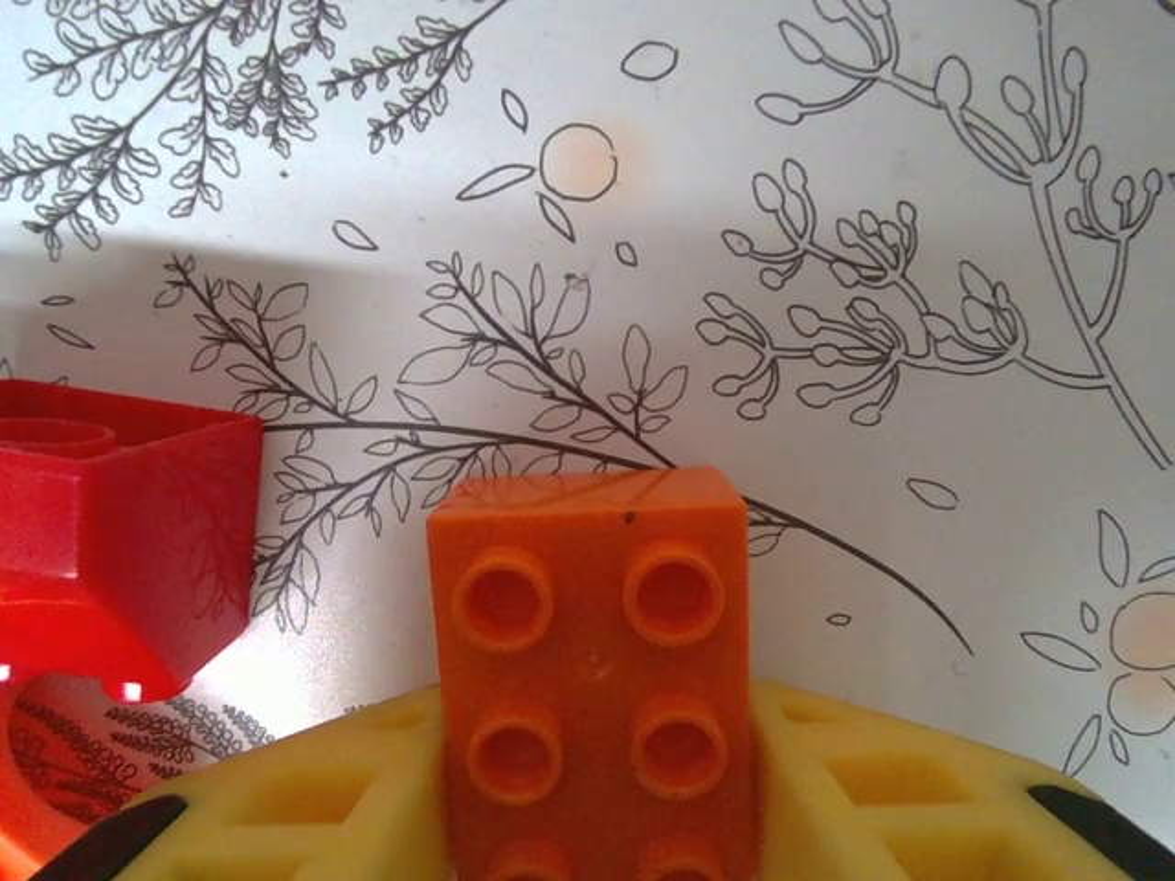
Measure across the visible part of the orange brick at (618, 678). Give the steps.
Physical size ~ 3.2 cm
Edge pixels: (440, 688), (748, 672)
Size in pixels = sqrt((748 - 440)**2 + (688 - 672)**2) = 308 px
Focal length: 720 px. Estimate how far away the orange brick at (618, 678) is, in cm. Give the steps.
Depth = focal length * physical size / size in pixels = 720 * 3.2 / 308 = 7.5 cm
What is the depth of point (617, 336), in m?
0.086
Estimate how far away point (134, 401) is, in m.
0.087
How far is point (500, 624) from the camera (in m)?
0.072
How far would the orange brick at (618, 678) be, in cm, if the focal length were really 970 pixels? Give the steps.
Depth = focal length * physical size / size in pixels = 970 * 3.2 / 308 = 10.1 cm
